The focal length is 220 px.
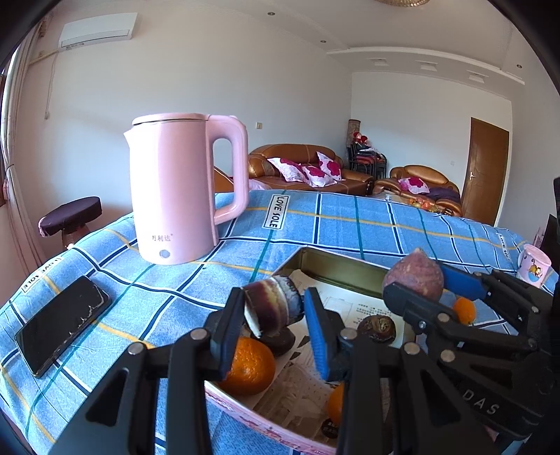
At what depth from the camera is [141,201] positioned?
0.26 m

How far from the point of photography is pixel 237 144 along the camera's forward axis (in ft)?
0.93

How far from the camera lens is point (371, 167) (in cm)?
341.5

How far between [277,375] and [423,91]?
4.76 m

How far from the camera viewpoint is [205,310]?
0.22 metres

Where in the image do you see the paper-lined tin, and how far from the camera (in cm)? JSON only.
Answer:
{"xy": [335, 270], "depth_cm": 25.9}

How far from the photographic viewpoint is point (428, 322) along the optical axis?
8.4 cm

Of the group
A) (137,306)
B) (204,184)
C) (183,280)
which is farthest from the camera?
(204,184)

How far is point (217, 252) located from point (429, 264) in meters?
0.29

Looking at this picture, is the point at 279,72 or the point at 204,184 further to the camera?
the point at 279,72

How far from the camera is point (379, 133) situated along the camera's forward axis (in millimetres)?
3560

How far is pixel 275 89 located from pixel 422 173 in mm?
2771

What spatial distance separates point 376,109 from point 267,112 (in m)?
2.54

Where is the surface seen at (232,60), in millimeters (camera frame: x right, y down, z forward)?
(-498, -2154, 1863)

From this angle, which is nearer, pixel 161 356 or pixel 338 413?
pixel 161 356

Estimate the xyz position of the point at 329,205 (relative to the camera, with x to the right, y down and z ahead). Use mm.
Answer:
(111, -68, 414)

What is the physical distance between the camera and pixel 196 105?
185.5cm

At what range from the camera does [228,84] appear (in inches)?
78.51
